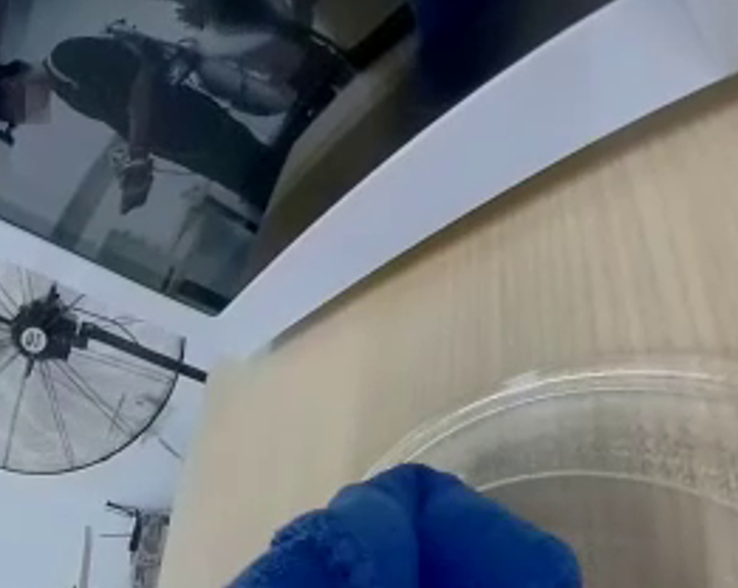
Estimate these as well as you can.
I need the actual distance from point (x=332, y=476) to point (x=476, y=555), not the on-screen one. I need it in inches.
That's roughly 4.6 in.
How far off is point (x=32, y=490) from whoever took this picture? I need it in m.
Point (x=32, y=490) sits about 1.845 m away.
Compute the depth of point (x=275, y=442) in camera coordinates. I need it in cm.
Looks like 25.3 cm.
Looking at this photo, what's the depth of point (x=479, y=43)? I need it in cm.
It's roughly 12.3 cm from the lens.
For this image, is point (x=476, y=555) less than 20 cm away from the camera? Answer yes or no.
yes
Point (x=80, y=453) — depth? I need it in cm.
201.2 cm, roughly.
